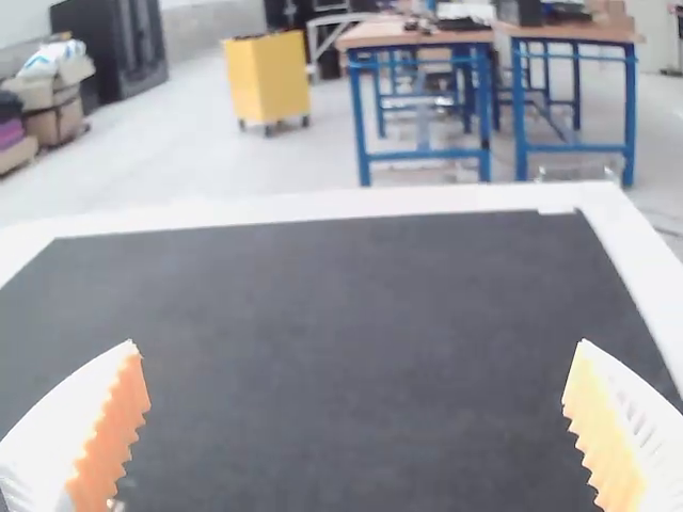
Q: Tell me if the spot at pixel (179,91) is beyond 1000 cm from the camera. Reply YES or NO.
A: NO
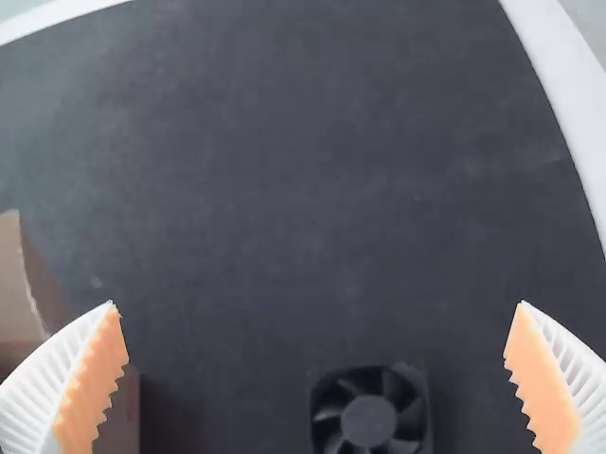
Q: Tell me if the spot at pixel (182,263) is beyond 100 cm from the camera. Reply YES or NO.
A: NO
